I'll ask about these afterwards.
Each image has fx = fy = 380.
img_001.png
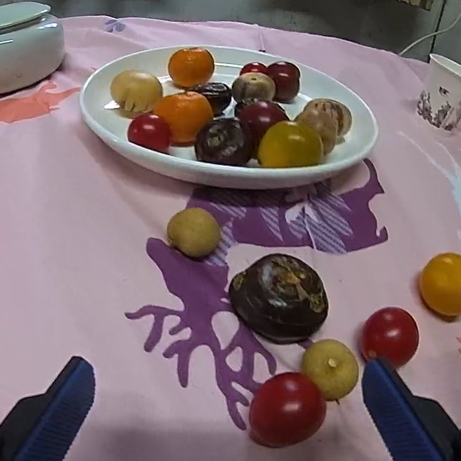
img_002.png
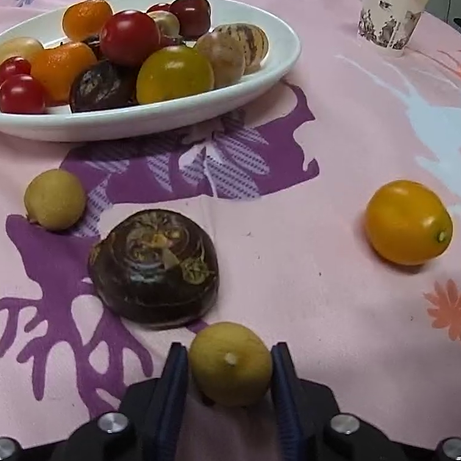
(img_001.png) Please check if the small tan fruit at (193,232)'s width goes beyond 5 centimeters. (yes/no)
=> no
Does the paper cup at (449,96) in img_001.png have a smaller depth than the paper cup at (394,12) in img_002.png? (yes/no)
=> no
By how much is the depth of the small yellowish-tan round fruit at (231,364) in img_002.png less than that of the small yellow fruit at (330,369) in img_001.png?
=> 4.8 centimeters
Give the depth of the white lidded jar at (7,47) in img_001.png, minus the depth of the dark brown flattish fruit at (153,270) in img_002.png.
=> 17.2 centimeters
